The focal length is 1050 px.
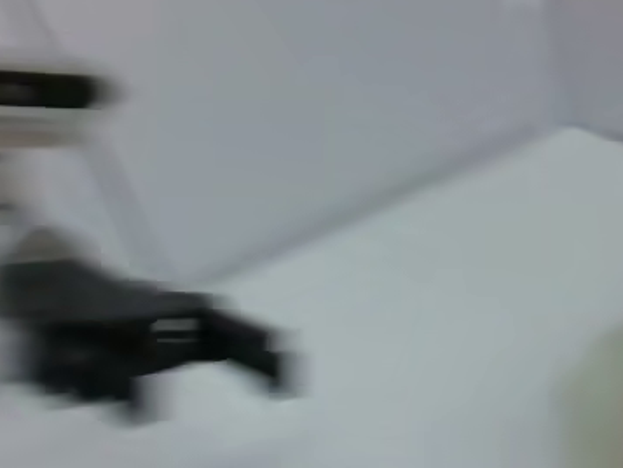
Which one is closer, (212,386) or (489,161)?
(212,386)

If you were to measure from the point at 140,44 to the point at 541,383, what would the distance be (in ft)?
1.347

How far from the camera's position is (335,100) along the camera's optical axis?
910 millimetres

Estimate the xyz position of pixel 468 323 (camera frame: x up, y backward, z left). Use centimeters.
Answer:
(-6.3, -73.8, -11.1)

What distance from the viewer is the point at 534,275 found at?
77.1 cm

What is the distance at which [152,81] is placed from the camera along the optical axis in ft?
2.788

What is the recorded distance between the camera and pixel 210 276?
93.4 centimetres

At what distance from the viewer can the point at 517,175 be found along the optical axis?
3.085 ft

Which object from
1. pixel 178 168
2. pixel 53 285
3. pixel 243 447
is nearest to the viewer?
pixel 53 285

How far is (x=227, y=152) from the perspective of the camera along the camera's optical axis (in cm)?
89.3

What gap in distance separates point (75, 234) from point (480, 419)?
39.6 centimetres

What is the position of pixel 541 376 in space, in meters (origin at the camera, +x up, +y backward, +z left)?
(-0.089, -0.653, -0.144)

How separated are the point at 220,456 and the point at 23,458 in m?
0.173

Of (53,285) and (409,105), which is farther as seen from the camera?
(409,105)

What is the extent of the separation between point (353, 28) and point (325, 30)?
0.082 ft

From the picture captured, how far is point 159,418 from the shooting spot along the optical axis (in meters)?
0.764

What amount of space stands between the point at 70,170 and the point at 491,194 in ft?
1.170

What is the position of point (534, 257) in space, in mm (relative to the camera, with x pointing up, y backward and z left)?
(-18, -793, -168)

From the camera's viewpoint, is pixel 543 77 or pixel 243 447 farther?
pixel 543 77

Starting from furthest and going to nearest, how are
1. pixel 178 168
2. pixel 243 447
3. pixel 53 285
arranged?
pixel 178 168, pixel 243 447, pixel 53 285

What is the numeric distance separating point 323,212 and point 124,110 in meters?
0.201

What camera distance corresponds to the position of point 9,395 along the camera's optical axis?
0.873m

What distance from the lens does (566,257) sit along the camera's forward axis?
777mm
